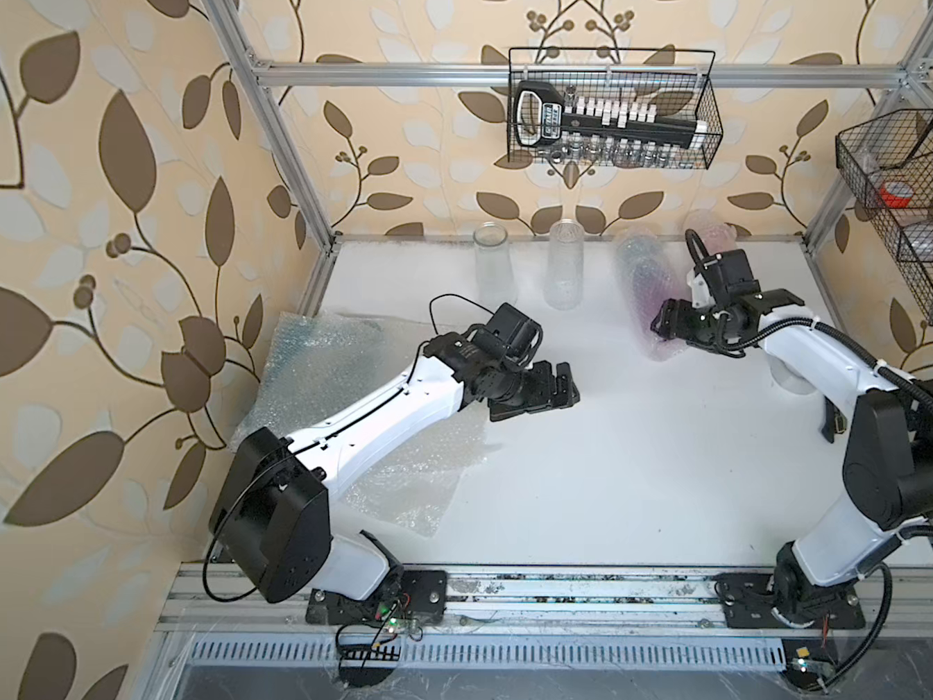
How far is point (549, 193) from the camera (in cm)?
116.5
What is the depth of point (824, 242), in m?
1.236
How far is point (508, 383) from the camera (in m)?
0.676
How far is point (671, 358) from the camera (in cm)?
100.5
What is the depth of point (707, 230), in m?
1.123
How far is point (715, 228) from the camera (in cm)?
111.7
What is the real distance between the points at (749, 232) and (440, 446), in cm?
88.7
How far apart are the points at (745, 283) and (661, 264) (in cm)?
32.2
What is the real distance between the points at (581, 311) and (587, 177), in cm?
29.9
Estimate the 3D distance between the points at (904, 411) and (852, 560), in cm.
20.1
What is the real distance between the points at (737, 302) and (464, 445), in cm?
51.9
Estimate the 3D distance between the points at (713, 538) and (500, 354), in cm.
50.6
